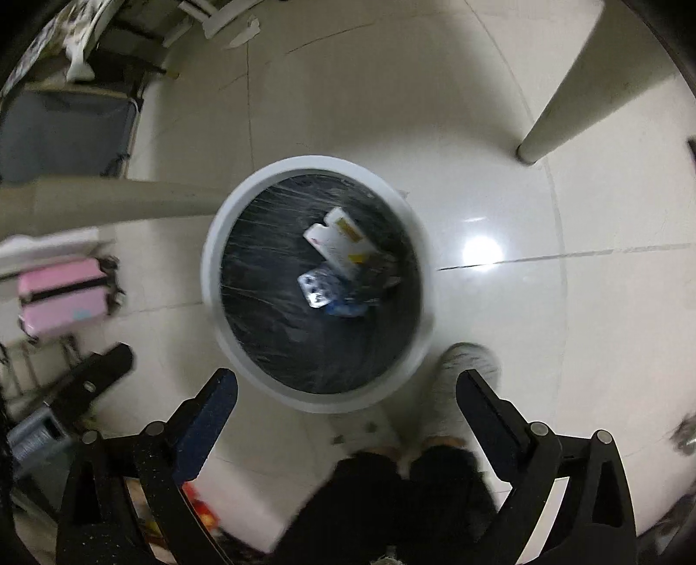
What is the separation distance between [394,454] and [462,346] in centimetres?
25.8

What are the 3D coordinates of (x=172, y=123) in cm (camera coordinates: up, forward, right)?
(47.6, 56.0, -51.2)

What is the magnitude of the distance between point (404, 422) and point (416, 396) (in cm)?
6.9

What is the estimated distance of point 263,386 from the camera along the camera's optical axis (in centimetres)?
27.3

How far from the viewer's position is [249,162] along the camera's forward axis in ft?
1.59

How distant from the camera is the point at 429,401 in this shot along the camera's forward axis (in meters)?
0.41

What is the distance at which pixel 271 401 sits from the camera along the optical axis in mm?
552

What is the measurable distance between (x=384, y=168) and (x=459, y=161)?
12.3cm

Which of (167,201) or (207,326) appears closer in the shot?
(167,201)

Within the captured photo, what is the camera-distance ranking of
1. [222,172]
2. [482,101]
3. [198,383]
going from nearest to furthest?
[482,101] → [222,172] → [198,383]

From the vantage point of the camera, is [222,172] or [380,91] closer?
[380,91]

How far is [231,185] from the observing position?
1.663 feet

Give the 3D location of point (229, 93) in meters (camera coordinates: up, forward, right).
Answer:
(0.461, 0.478, -0.282)

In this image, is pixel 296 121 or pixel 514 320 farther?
pixel 296 121

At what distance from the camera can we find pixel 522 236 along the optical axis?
0.35m

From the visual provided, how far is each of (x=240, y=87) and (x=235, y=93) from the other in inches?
0.71

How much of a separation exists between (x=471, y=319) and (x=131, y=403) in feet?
4.89

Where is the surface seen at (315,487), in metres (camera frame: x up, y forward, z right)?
(-0.552, 0.566, -0.086)

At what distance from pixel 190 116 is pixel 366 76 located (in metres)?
0.49

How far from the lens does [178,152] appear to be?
558 mm

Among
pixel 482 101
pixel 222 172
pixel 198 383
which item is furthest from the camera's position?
pixel 198 383

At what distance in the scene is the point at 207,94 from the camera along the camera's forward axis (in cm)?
50.2

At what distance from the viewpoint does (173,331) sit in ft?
2.11
